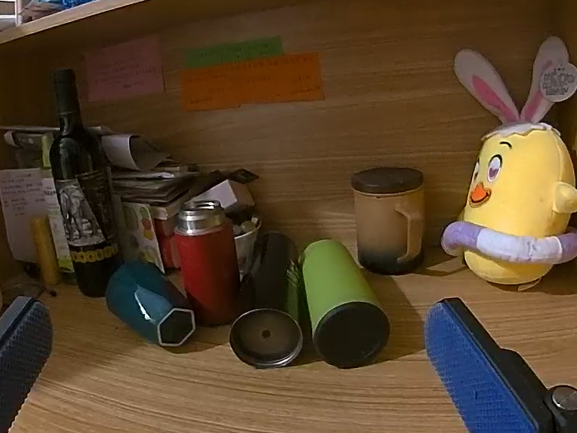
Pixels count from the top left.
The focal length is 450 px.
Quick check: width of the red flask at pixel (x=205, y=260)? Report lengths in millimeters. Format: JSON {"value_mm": 61}
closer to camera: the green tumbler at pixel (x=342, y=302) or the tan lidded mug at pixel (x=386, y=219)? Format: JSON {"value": "green tumbler"}
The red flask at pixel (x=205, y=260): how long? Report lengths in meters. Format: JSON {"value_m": 0.135}
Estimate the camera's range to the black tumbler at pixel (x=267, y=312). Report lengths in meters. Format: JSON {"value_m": 0.370}
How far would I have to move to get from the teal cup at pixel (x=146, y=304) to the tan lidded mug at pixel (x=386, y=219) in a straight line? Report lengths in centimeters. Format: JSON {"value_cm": 28.5}
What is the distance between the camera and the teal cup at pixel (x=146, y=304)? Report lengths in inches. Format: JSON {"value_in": 16.8}
